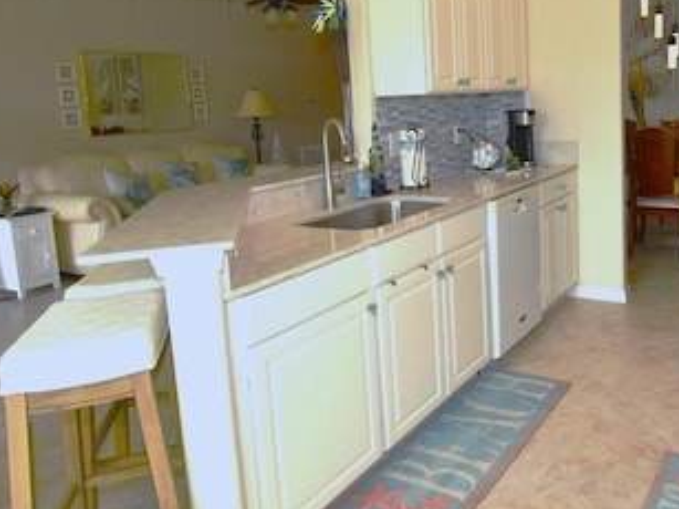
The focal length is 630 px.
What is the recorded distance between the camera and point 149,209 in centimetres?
228

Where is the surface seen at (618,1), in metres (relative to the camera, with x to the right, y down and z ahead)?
(1.62, -1.48, 3.30)

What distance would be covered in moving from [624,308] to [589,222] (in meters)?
0.56

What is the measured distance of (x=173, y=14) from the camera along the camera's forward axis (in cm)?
646

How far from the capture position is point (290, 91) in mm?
7755

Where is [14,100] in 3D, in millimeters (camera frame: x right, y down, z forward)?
(-2548, -1283, 5541)

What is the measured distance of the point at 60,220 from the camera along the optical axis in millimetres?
5235

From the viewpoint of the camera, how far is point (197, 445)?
1.71m

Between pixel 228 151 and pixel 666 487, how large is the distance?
5111mm

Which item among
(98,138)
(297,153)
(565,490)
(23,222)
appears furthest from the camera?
(297,153)

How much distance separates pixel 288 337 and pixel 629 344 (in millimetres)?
2133

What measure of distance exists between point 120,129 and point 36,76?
2.64ft

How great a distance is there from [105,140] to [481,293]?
4425 mm

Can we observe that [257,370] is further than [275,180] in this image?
No

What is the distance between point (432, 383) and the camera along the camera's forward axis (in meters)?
2.51

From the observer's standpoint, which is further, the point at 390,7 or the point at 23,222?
the point at 23,222

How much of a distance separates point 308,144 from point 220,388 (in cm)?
662

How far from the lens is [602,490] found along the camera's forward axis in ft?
6.94

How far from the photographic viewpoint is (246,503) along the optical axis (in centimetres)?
181

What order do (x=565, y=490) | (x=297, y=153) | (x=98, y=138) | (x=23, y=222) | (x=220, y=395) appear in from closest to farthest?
(x=220, y=395) < (x=565, y=490) < (x=23, y=222) < (x=98, y=138) < (x=297, y=153)

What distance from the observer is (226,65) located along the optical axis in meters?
6.98

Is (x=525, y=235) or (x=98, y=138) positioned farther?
(x=98, y=138)

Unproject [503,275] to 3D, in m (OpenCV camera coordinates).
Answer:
(0.79, 0.10, 2.94)
